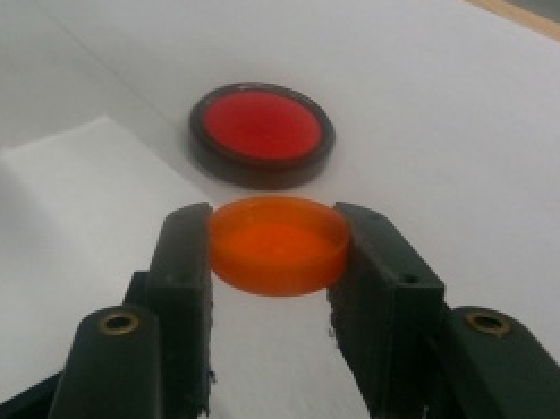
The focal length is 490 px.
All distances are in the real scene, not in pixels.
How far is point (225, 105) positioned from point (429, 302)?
0.18 metres

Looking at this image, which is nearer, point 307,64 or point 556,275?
point 556,275

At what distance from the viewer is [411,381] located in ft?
0.24

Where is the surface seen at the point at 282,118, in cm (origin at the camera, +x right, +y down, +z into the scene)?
(0.0, -4.3, 23.8)

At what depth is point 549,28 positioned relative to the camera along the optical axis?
1.472ft

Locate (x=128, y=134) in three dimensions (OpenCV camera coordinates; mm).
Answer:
(-73, -36, 230)

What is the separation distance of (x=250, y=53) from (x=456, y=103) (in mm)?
125

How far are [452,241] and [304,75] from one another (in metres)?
0.13

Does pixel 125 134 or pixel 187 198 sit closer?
pixel 187 198

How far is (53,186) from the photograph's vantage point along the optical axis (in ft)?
0.65

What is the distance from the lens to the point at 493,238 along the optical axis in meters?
0.22

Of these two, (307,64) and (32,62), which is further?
(307,64)

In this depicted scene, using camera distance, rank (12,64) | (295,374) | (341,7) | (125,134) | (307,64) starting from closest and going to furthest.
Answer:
(295,374)
(125,134)
(12,64)
(307,64)
(341,7)

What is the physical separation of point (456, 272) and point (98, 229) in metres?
0.14

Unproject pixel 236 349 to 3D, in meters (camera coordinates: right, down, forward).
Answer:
(-0.015, 0.046, 0.161)

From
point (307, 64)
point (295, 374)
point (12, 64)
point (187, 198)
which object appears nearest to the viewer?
point (295, 374)

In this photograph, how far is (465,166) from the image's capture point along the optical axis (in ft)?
0.83

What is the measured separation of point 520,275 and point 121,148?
17.8cm

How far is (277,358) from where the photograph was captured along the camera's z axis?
6.36 inches

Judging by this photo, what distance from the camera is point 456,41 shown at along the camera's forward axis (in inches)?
14.07

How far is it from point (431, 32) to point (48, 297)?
1.032 ft

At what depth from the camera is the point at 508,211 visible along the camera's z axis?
23.4 cm

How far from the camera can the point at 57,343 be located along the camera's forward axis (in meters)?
0.15
